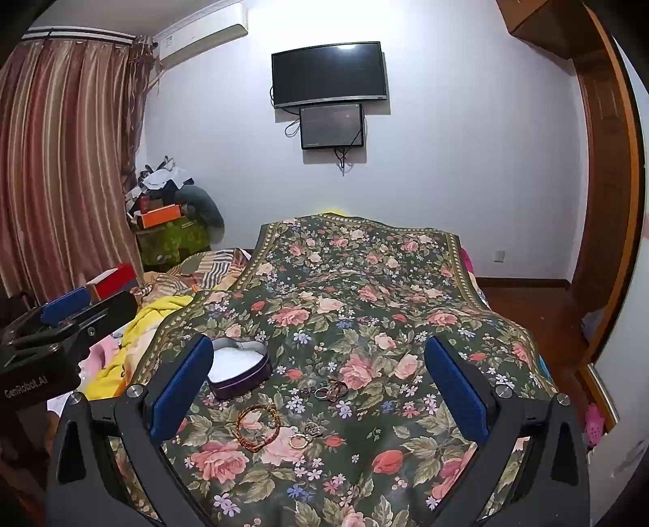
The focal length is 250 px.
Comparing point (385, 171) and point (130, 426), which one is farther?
point (385, 171)

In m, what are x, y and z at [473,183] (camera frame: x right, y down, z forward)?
(1.036, -0.563, 1.353)

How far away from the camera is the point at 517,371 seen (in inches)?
8.21

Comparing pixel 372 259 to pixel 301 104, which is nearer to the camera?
pixel 372 259

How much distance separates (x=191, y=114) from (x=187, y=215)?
86.9cm

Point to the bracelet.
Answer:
(258,425)

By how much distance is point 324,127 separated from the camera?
1.380 meters

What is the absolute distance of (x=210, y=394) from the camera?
0.962 ft

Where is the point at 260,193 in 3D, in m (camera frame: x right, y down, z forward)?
(-0.400, -0.534, 1.720)

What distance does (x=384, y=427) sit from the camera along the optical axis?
204 millimetres

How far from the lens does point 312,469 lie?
0.193 metres

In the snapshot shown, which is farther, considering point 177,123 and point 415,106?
point 177,123

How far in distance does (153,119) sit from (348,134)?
1.769 metres

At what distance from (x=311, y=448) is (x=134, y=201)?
6.761ft

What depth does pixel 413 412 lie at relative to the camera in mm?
203

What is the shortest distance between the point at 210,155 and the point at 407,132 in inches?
55.94

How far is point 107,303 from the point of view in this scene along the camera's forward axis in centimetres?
10.6

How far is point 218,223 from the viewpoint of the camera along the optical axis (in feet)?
5.999
